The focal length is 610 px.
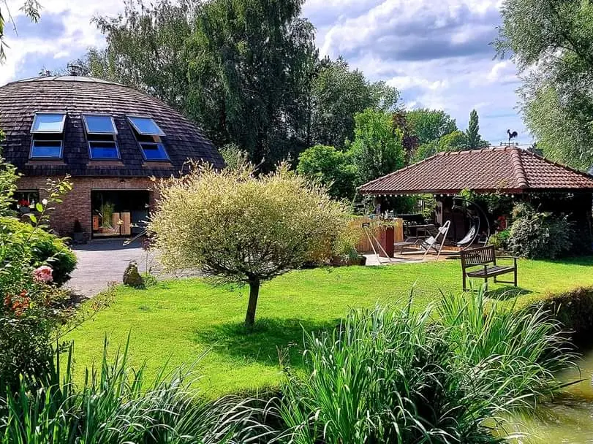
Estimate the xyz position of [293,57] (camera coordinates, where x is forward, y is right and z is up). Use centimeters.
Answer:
(3363, -16, 914)

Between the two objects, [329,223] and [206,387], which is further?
[329,223]

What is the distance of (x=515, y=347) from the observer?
7198mm

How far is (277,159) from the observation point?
114 feet

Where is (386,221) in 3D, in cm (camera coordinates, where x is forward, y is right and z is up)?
(1769, 263, 1)

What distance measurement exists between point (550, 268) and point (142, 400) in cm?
1246

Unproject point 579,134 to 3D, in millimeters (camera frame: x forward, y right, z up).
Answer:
(19317, 9090, 2829)

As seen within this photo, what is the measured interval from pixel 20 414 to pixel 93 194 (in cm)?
2031

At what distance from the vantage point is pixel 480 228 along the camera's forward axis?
1848 centimetres

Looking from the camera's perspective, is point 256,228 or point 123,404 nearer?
point 123,404

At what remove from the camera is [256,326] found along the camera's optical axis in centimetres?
882

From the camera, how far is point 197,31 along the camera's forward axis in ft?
106

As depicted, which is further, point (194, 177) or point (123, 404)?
point (194, 177)

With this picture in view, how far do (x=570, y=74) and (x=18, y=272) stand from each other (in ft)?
59.6

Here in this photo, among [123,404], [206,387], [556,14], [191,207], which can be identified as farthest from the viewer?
[556,14]

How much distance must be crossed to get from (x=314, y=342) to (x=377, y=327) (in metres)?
0.91

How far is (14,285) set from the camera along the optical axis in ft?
16.6

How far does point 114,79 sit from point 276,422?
3379 cm

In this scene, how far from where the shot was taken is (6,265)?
5.05 m

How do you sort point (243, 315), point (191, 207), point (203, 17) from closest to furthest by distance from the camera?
point (191, 207)
point (243, 315)
point (203, 17)

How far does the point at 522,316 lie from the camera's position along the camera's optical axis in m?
7.81

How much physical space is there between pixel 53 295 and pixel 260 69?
28.9 metres

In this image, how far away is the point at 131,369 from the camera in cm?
540
